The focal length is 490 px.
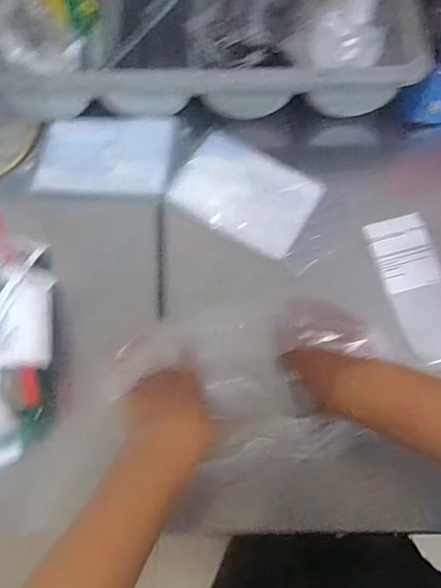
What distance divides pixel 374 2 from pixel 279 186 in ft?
0.88

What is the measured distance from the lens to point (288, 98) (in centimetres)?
54.4

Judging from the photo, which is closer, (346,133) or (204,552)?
(346,133)

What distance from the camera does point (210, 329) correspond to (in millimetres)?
521

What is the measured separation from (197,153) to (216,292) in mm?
165

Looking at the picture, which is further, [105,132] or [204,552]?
[204,552]

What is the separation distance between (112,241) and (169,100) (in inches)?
7.12

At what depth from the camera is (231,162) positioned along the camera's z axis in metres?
0.56

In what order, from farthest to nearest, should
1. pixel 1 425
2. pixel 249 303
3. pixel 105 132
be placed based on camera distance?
pixel 105 132
pixel 249 303
pixel 1 425

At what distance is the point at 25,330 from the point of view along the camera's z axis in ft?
1.56

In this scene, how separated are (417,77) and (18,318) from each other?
0.47 m

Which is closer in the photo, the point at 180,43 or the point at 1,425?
the point at 1,425

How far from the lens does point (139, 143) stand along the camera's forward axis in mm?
572

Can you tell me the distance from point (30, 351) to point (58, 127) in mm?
279

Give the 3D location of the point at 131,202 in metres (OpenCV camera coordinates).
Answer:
(-0.099, -0.103, 0.551)

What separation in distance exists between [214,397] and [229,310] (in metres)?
0.09

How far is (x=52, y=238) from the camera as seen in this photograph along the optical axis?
1.755 ft

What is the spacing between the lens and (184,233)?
0.54 m

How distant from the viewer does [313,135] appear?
567 millimetres

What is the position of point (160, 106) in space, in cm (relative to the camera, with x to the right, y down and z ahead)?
(-7.1, -22.1, 57.1)

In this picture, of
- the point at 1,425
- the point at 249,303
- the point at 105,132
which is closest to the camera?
the point at 1,425

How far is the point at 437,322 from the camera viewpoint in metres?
0.49

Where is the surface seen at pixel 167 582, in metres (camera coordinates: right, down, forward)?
(-0.084, 0.459, 0.830)
